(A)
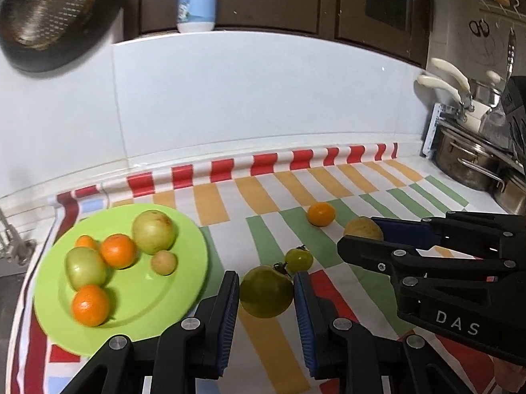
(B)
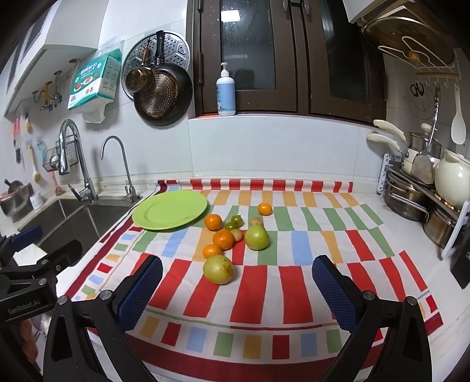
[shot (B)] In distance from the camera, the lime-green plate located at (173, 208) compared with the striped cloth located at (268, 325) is farther.
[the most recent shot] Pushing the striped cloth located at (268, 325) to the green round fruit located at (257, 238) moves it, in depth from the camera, farther
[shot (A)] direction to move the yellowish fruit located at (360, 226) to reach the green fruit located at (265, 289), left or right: left
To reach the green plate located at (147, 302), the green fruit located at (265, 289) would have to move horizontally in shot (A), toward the left.
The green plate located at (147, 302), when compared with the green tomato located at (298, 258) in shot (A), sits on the left.
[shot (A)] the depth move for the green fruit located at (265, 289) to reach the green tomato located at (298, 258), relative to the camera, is farther
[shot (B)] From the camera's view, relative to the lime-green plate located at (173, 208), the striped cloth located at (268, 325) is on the right.
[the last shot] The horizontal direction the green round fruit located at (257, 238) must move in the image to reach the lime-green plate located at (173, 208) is left.
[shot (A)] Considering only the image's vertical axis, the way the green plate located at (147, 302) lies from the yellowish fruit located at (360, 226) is down.
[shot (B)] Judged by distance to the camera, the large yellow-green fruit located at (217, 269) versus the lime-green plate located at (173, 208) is closer.
